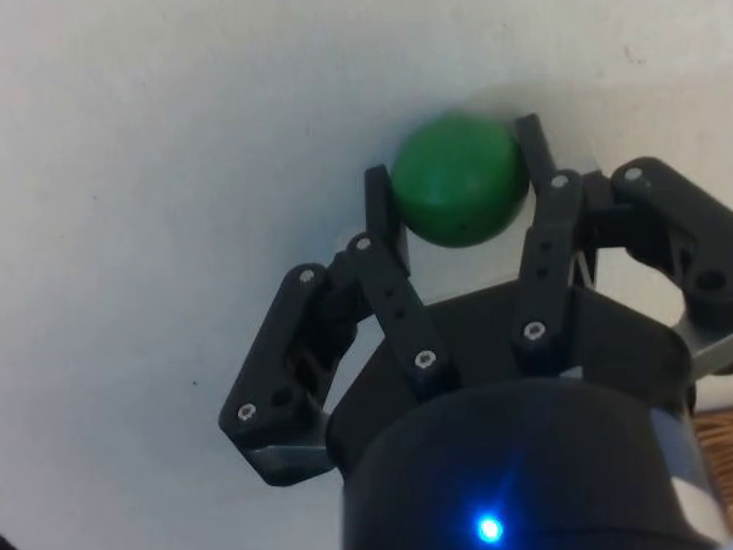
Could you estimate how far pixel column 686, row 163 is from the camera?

about 10.5 inches

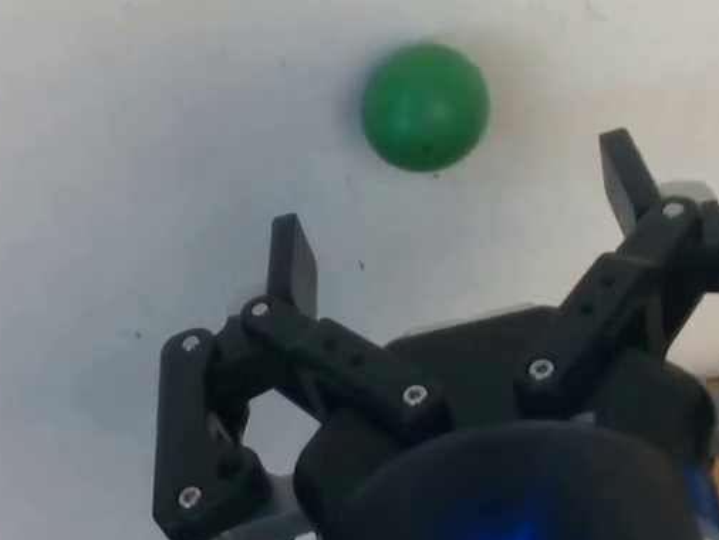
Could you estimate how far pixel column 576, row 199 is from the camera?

about 13.7 inches

